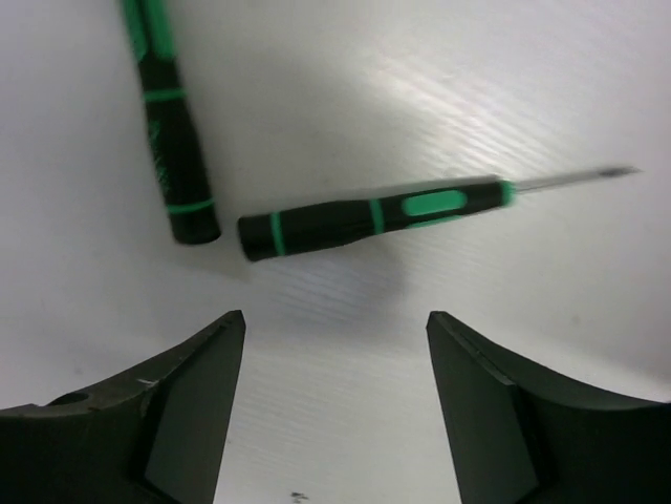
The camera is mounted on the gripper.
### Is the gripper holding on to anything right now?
No, its jaws are open with nothing between them.

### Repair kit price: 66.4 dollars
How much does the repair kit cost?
66.4 dollars

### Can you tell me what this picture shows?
Two black tools with green accents, at least one of them a screwdriver, lie on a pale surface in front of a gripper's open black jaws.

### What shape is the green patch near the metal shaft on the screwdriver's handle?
It is an elongated oval.

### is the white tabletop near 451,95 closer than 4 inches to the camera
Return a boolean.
False

